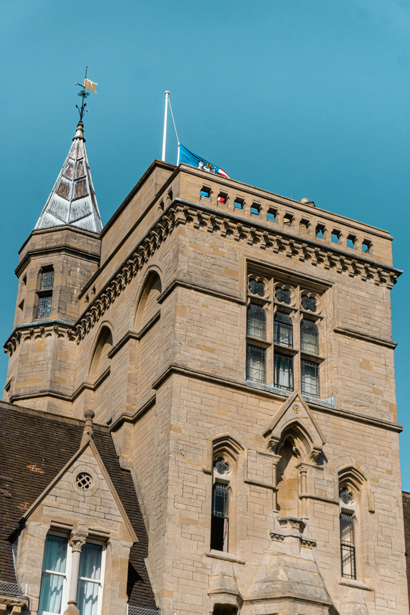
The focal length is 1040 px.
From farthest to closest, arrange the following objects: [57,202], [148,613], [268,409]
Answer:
1. [57,202]
2. [268,409]
3. [148,613]

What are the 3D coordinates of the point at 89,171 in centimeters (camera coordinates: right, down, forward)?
(-435, -512, 3934)

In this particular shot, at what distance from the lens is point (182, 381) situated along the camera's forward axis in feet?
82.9

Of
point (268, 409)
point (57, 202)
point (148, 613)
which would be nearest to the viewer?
point (148, 613)

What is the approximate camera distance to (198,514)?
78.5 ft

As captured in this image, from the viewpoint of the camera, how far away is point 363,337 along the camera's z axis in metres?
28.7

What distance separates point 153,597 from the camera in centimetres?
2280

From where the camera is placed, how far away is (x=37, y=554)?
21594mm

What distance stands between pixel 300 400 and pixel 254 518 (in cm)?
340

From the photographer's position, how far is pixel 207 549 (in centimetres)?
2361

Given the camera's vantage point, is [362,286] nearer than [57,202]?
Yes

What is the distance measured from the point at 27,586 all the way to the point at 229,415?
6.74 metres

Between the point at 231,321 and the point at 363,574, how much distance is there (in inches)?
277

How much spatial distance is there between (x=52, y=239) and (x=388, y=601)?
57.4ft

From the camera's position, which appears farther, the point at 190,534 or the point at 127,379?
the point at 127,379

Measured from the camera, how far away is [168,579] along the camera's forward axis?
896 inches

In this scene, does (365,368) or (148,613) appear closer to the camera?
(148,613)

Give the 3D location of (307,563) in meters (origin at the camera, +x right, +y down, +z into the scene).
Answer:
(2.37, 5.94, 24.20)

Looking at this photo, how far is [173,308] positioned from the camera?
86.1ft

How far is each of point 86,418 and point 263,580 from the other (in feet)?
18.0

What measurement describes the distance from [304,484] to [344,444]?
1.81m

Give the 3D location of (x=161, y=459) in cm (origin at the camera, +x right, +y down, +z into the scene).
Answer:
(-104, 361, 2475)

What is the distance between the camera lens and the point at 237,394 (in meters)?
25.9
